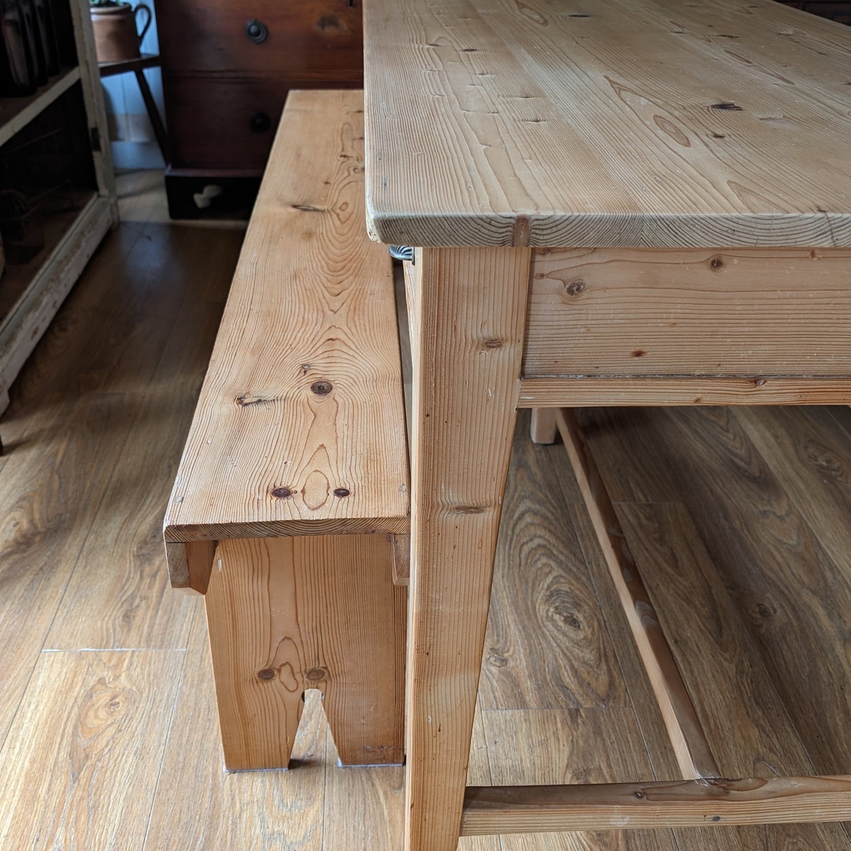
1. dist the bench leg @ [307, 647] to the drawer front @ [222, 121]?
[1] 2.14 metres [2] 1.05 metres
1
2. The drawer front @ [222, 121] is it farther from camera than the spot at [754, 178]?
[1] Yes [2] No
1
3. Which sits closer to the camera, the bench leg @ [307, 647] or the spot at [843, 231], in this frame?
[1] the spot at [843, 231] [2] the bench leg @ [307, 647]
1
